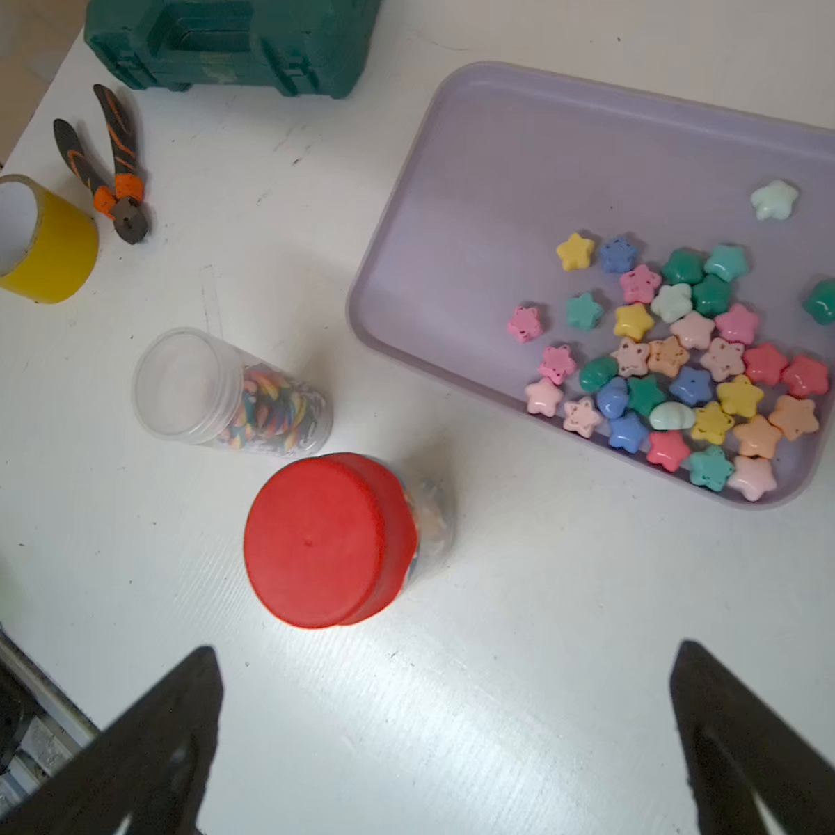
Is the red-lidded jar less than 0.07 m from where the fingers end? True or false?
false
